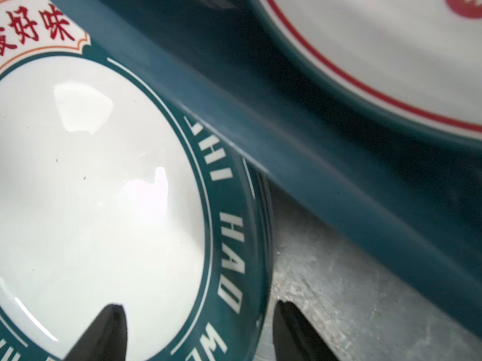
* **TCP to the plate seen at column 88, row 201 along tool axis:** 63 millimetres.
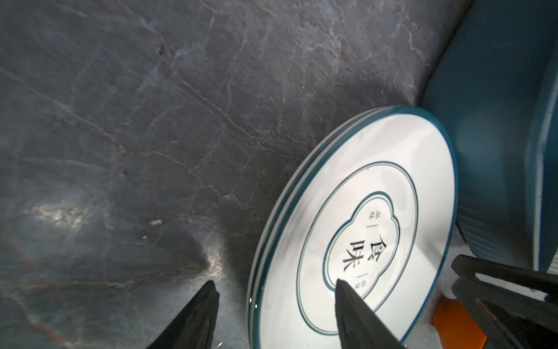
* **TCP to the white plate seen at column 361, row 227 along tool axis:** 49 millimetres.
